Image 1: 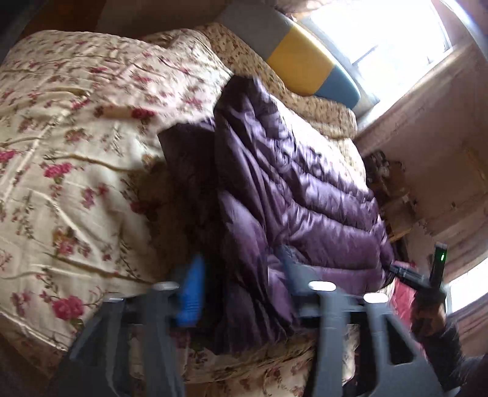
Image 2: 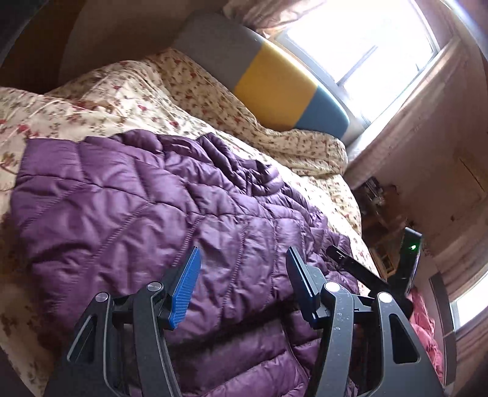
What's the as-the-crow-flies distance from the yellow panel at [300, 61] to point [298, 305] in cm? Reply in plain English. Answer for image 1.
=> I get 120 centimetres.
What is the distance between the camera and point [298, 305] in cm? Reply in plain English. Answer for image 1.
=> The camera is 7 centimetres from point [298, 305].
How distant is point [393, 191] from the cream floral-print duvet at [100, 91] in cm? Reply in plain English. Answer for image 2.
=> I get 253 centimetres.
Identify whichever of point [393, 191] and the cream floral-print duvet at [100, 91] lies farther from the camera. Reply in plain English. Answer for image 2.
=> Point [393, 191] is the more distant one.
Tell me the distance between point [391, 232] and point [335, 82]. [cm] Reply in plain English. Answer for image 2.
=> They're about 149 centimetres apart.
